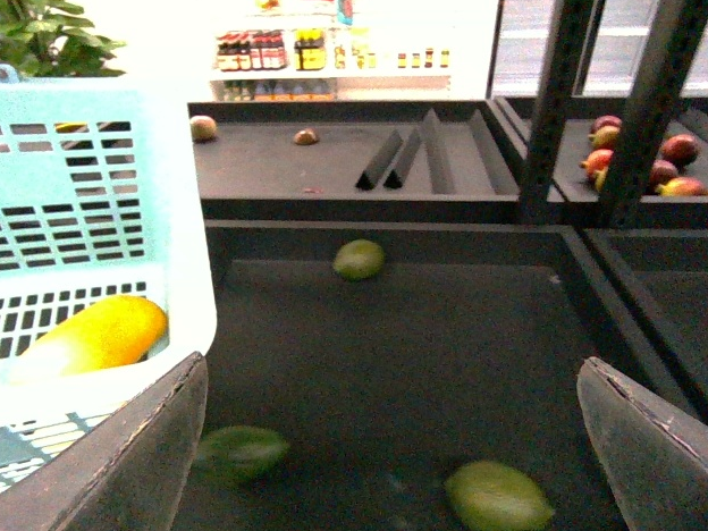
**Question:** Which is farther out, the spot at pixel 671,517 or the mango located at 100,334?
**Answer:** mango located at 100,334

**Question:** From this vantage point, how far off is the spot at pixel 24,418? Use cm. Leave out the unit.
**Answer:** 18.8

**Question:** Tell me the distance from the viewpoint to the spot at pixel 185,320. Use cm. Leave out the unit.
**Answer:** 23.1

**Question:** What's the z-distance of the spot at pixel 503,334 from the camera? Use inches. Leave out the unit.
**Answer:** 26.9

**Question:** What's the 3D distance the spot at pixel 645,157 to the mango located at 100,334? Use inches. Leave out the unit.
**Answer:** 32.3

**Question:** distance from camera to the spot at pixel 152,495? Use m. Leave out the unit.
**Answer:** 0.078

